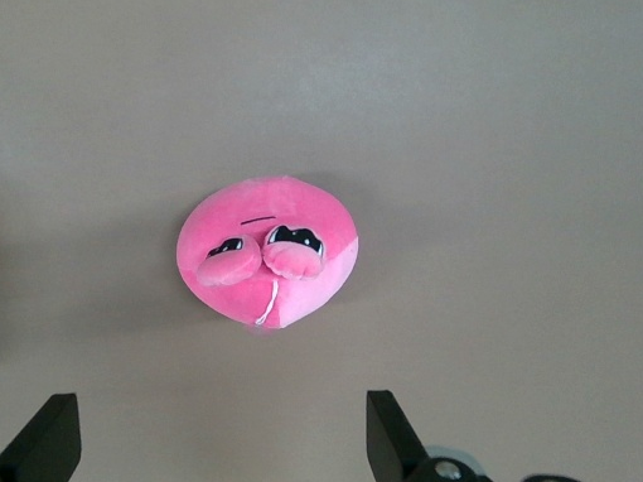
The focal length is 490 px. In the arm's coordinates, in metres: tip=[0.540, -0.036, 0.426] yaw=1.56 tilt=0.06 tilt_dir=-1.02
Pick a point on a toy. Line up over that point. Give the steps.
Toy: pixel (267, 249)
Where the gripper would land: (255, 248)
Error right in the image ~ 0.011 m
Error up in the image ~ -0.001 m
Image right, in the arm's axes = (cos(yaw), sin(yaw)) = (cos(1.56), sin(1.56)) = (0.011, 1.000)
Image up, in the arm's axes = (-sin(yaw), cos(yaw)) = (-1.000, 0.011)
Move = error right * image right + error up * image up = 0.011 * (0.011, 1.000) + (-0.001) * (-1.000, 0.011) = (0.001, 0.011) m
New position = tip + move = (0.540, -0.036) + (0.001, 0.011) = (0.541, -0.025) m
Length of the move = sqrt(0.001**2 + 0.011**2) = 0.011 m
Lined up already (within 0.02 m)? 0.011 < 0.02, so yes
